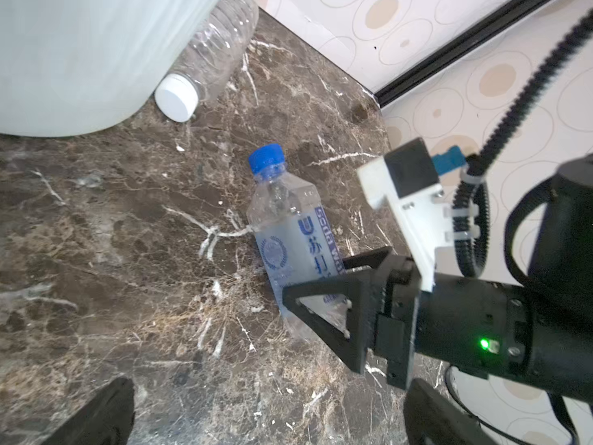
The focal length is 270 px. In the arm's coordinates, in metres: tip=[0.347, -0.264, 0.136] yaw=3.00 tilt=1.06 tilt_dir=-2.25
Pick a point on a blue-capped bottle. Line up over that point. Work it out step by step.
Blue-capped bottle: at (287, 223)
Where the gripper would land: (137, 379)
Gap right in the picture ≈ 0.081 m
Gap up in the picture ≈ 0.107 m
Picture right, in the arm's axes = (cos(yaw), sin(yaw)) = (cos(3.00), sin(3.00)) = (-0.990, 0.141)
Picture up, in the arm's axes = (-sin(yaw), cos(yaw)) = (-0.141, -0.990)
Move = gap right * picture right + gap up * picture up = 0.081 * (-0.990, 0.141) + 0.107 * (-0.141, -0.990) = (-0.095, -0.095) m
New position = tip + move = (0.347, -0.264) + (-0.095, -0.095) = (0.252, -0.359) m
Distance to move = sqrt((-0.095)^2 + (-0.095)^2) = 0.134 m
Lined up to begin with (within 0.02 m)? 0.134 >= 0.02, so no
